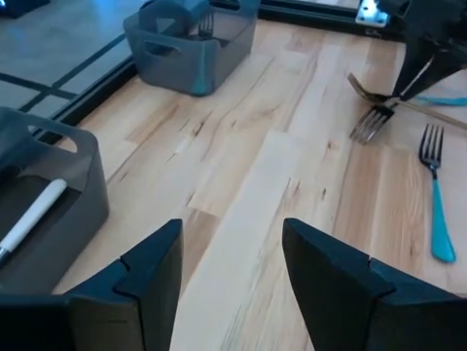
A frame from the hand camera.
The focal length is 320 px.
### Which of the gripper's sides, right or left, faces away from the white handle at column 57, row 185 from the wrist camera's view? Return JSON.
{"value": "right"}

### Would moving the gripper right in the camera's view bring it closer to the white handle at column 57, row 185? Return JSON.
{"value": "no"}

